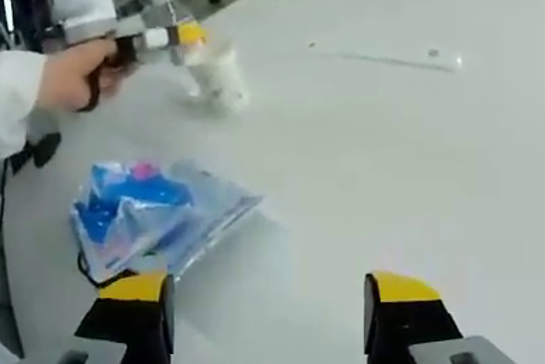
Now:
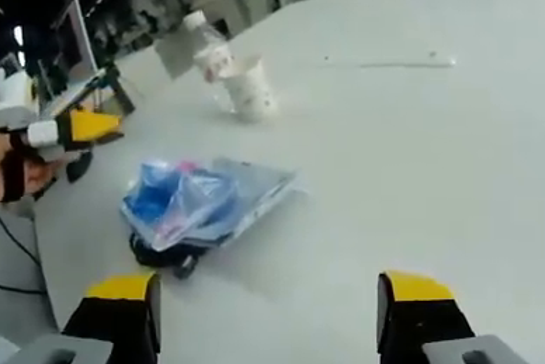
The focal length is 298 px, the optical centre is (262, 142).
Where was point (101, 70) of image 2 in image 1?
hidden
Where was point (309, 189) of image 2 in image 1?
[274, 211]
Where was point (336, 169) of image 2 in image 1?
[307, 191]
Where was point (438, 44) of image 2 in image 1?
[441, 41]
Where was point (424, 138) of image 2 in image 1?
[416, 163]
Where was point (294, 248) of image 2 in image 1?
[249, 287]
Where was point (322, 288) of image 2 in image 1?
[275, 342]
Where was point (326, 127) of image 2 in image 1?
[302, 133]
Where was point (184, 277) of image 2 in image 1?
hidden
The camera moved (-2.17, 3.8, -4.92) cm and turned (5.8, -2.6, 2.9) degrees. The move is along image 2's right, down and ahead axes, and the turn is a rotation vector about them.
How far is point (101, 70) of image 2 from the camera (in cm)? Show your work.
Same point in image 1: hidden, so can't triangulate
Estimated depth ≈ 69.9 cm
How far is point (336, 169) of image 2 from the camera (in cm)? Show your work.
Same point in image 1: (307, 191)
Lens distortion: small
Without the rotation = (307, 191) rotated by (-5.8, 2.6, -2.9) degrees = (325, 220)
Disparity in y = 220 − 169 = 51 px
Pixels from centre = 220 − 142 = 78 px
Depth = (focal length × move down − pixels from centre × move ahead) ÷ disparity = (298 × 3.8 − 78 × (-4.92)) ÷ 51 = (1132.4 − (-383.76)) ÷ 51 = 1516.16 ÷ 51 = 29.7 cm
